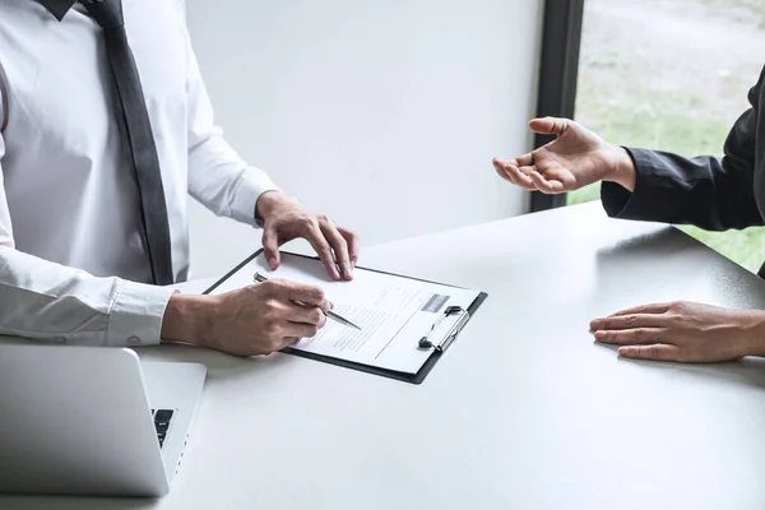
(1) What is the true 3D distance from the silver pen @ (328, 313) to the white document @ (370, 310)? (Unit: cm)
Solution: About 4.8cm.
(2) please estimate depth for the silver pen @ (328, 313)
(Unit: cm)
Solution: About 145.7cm.
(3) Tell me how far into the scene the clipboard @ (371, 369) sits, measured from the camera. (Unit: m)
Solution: About 1.374m.
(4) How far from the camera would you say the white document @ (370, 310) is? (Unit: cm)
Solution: About 147.5cm.
